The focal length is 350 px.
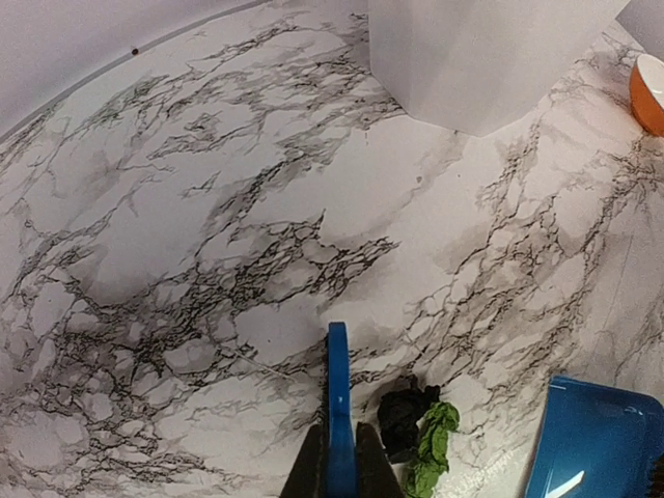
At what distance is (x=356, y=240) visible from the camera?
9.67 inches

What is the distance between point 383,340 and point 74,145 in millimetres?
342

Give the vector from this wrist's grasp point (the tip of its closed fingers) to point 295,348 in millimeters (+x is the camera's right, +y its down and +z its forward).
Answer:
(-30, 8, 131)

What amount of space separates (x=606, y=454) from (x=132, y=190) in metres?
0.45

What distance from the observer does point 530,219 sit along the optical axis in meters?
0.25

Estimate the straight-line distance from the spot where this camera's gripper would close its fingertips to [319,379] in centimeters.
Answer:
12.9

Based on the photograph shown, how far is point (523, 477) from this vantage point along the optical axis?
196mm

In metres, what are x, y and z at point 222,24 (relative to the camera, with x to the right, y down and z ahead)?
(-0.128, -0.256, 0.315)

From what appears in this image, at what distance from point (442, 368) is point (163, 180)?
0.844ft

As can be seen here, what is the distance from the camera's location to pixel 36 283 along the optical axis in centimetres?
23.2

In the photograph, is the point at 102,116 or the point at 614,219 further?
the point at 102,116

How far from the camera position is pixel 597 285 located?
0.779ft

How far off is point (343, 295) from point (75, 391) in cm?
22.8

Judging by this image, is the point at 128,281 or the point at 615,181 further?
the point at 615,181

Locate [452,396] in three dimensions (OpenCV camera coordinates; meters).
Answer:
(0.077, 0.095, 0.215)

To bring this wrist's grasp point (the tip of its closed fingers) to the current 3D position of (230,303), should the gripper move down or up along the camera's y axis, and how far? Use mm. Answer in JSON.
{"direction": "up", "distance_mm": 20}

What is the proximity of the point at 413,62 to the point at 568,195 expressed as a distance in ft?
0.57

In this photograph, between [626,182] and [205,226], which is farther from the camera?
[626,182]

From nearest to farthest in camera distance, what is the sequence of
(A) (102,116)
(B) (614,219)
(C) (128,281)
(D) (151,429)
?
1. (D) (151,429)
2. (C) (128,281)
3. (B) (614,219)
4. (A) (102,116)

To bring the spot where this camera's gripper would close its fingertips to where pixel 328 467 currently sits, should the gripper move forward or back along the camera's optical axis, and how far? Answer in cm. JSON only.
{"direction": "back", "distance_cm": 2.0}

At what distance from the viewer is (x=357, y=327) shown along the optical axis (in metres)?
0.23

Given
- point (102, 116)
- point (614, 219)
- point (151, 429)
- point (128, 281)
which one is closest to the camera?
point (151, 429)

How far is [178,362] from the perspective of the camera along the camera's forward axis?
21.9 centimetres

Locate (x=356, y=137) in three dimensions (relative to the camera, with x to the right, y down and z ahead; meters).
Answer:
(0.014, -0.095, 0.270)

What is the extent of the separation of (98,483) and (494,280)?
0.34m

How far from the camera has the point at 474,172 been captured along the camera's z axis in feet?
0.86

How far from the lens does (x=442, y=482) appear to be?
0.20 meters
